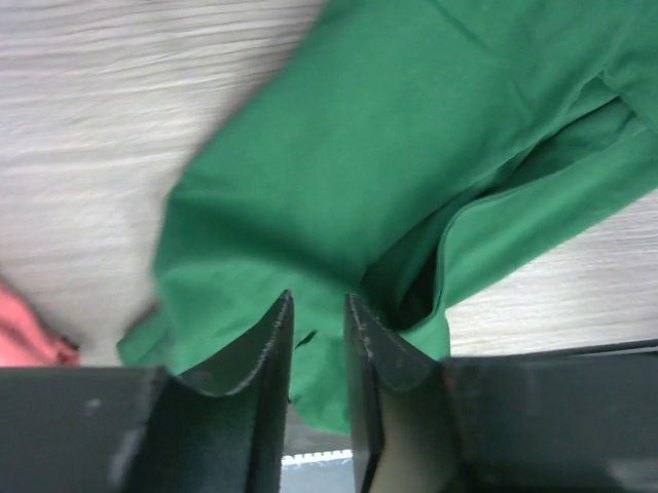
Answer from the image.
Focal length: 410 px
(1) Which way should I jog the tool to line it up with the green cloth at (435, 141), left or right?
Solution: right
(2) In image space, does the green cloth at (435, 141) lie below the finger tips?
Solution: no
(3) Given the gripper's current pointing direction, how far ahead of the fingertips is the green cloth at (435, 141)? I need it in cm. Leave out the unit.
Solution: 10.2
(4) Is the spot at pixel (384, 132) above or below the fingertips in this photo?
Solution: above
